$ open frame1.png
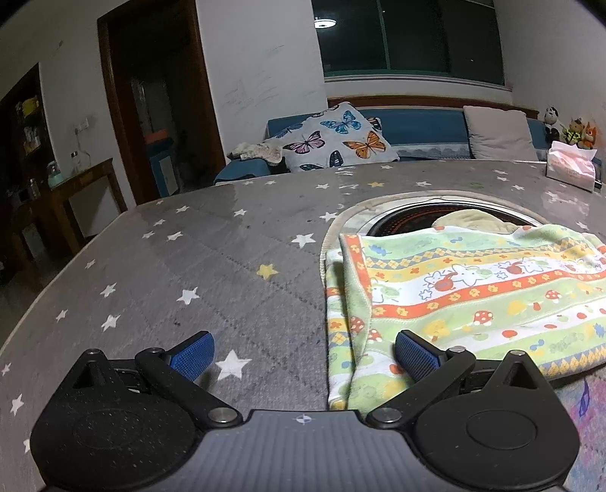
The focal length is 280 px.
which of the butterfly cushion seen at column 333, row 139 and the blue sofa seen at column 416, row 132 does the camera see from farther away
the blue sofa
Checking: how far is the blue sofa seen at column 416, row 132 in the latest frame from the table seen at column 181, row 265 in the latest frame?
around 6.0ft
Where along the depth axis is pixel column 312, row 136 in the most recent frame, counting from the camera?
around 4.6ft
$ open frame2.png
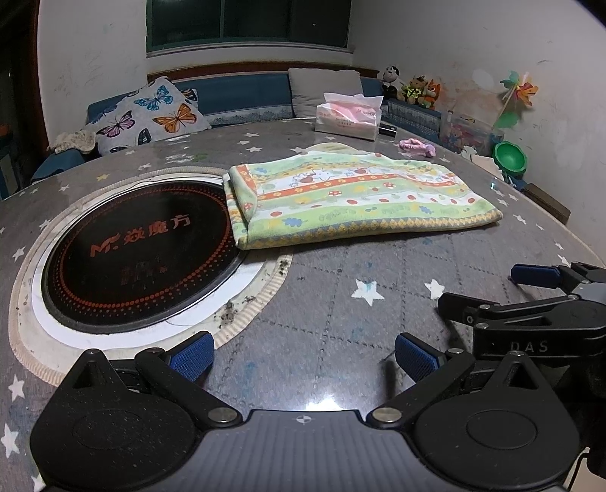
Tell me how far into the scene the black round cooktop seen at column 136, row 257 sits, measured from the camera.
around 0.7ft
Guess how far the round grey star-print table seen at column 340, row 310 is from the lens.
around 0.6ft
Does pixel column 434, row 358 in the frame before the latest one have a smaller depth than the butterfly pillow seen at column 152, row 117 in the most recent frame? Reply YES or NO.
YES
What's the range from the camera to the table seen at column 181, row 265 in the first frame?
around 0.9ft
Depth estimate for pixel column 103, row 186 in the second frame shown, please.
around 1.0ft
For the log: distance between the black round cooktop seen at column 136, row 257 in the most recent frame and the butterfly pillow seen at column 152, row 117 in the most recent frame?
around 4.5ft
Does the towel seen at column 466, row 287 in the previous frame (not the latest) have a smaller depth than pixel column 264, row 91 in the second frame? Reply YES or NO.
YES
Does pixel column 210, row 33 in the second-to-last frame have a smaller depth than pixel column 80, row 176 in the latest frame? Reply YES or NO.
NO
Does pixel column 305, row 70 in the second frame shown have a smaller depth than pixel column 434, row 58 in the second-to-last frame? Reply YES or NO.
YES
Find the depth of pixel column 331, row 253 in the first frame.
around 0.8ft
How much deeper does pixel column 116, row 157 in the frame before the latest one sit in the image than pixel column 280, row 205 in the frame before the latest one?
around 4.5ft
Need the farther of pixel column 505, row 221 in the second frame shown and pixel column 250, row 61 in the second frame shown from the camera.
pixel column 250, row 61 in the second frame shown
